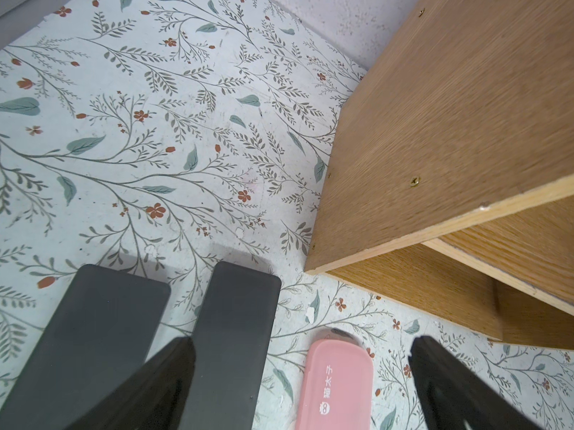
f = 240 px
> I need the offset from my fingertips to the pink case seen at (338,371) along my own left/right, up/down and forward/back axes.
Right by 3.0 centimetres, down by 16.0 centimetres, forward by 9.0 centimetres.
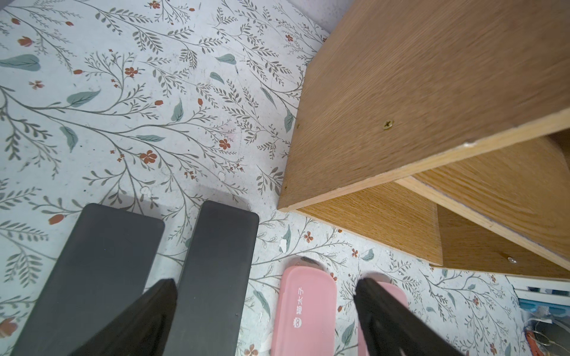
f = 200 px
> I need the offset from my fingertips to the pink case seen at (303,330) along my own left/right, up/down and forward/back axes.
Right by 3.7 centimetres, down by 16.4 centimetres, forward by 6.7 centimetres.
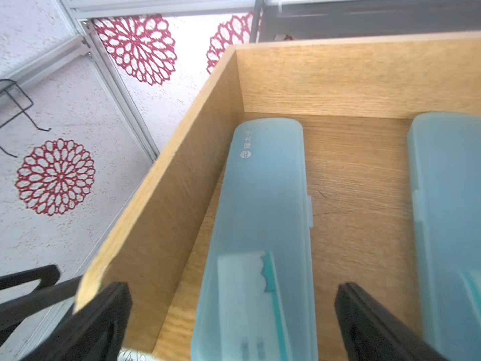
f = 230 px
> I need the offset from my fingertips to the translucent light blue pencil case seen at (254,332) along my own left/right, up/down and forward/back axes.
Right by 1.2 centimetres, down by 4.9 centimetres, forward by 1.5 centimetres.
